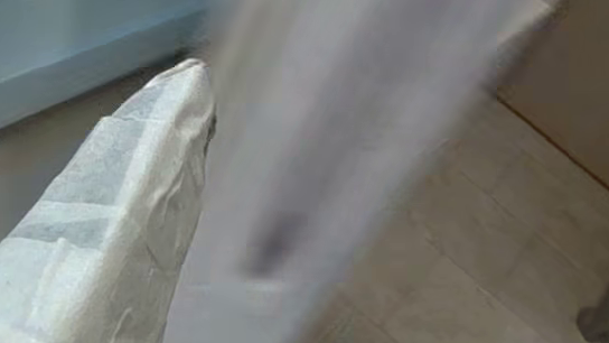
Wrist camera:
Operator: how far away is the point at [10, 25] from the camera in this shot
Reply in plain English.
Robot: Maybe 41.5 centimetres.
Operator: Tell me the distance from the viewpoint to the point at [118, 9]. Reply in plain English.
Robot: Maybe 46.0 centimetres.
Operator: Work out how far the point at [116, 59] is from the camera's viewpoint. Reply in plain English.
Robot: The camera is 45.1 centimetres from the point at [116, 59].
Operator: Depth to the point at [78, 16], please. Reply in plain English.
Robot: Maybe 44.1 centimetres.
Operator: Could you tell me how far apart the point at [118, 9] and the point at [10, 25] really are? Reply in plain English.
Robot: Just about 6.6 centimetres.
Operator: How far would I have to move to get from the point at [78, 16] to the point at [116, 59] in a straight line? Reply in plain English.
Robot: Best guess: 3.2 centimetres.
